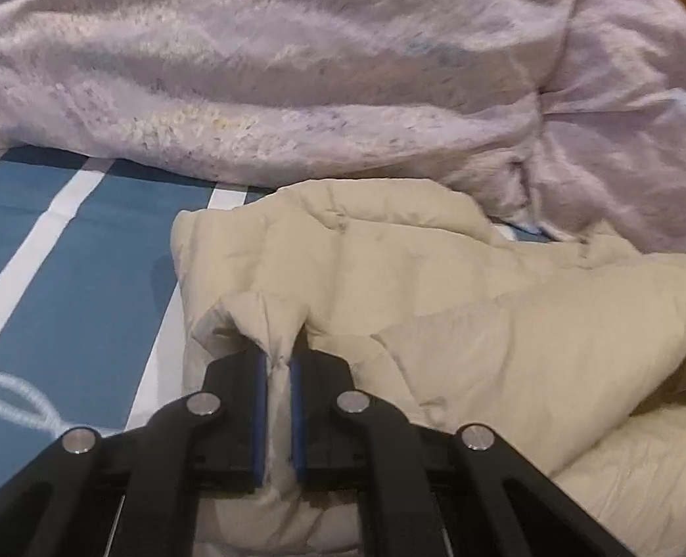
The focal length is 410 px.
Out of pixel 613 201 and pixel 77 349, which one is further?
pixel 613 201

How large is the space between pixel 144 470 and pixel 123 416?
168 mm

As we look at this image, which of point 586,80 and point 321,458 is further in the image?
point 586,80

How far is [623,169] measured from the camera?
348mm

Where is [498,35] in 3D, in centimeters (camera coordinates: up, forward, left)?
(19.5, 27.7, -13.9)

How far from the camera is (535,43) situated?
291mm

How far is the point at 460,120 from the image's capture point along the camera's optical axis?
0.327 m

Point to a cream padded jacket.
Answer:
[508, 322]

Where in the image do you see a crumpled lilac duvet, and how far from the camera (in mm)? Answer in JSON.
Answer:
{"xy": [267, 20], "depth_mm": 263}

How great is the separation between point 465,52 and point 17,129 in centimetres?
40.2

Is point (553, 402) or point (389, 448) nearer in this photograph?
point (389, 448)

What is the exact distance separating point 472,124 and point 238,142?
0.672 feet

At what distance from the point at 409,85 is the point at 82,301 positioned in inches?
11.76

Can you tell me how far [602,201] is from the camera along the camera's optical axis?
37.1 centimetres

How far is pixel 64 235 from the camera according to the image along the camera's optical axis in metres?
0.254

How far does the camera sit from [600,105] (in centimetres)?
32.6

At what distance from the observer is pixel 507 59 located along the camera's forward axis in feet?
0.955

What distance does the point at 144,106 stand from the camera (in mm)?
283

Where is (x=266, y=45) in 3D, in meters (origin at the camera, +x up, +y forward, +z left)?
(0.179, 0.272, 0.055)
